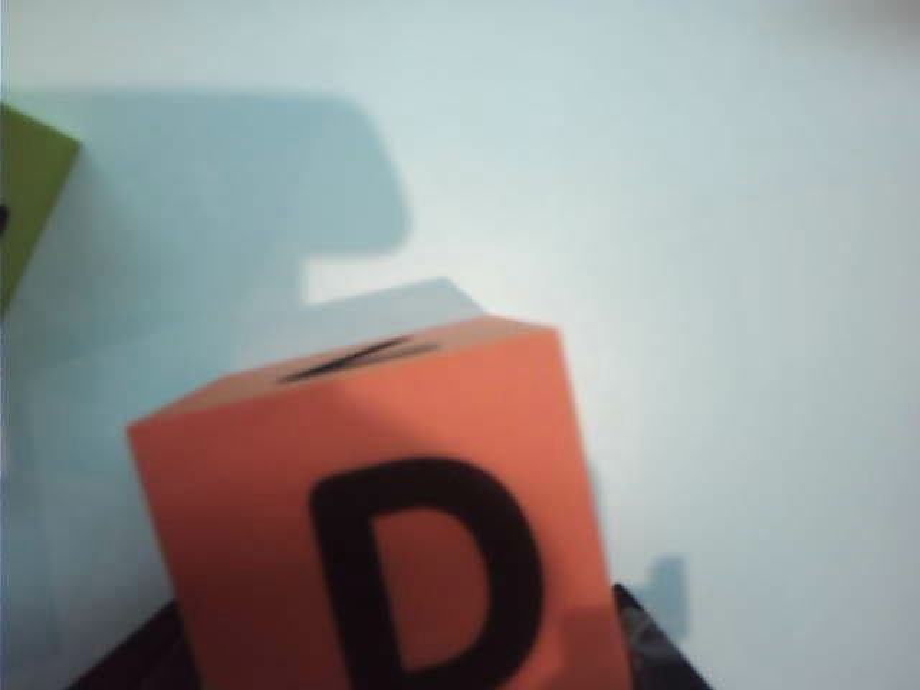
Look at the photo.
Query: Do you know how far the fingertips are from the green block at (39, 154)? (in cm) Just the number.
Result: 9.1
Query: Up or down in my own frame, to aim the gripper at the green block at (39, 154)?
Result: up
